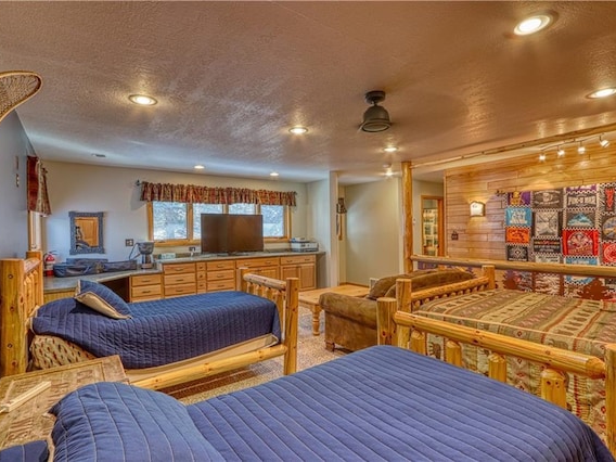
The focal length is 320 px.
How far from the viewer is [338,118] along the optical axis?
3.03 m

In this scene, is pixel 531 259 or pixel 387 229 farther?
pixel 387 229

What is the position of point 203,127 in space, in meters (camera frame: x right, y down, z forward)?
(-1.04, -1.03, 3.15)

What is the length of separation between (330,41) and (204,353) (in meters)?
2.40

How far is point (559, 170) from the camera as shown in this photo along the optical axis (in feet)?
15.7

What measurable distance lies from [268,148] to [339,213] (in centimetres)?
283

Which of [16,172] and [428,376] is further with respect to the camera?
[16,172]

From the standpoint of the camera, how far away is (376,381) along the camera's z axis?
145cm

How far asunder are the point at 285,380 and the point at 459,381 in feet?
2.53

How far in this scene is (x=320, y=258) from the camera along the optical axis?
22.0 feet

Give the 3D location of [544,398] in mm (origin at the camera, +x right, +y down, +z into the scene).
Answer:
(1011, 717, 1415)

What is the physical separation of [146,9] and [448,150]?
399cm

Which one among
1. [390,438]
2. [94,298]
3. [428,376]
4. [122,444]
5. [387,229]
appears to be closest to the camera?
[122,444]

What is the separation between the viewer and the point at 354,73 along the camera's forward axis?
213 centimetres

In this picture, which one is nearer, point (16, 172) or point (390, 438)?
point (390, 438)

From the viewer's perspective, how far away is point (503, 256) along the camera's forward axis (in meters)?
5.35

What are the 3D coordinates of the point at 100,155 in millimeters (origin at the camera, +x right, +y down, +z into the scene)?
(-2819, -1021, 4241)

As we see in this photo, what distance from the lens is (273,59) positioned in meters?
1.92

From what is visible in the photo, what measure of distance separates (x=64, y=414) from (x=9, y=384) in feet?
3.62

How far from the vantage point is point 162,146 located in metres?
3.85

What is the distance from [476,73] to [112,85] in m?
2.49

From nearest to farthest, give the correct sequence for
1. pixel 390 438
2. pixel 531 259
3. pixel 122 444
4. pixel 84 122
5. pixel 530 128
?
1. pixel 122 444
2. pixel 390 438
3. pixel 84 122
4. pixel 530 128
5. pixel 531 259

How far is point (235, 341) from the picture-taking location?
275cm
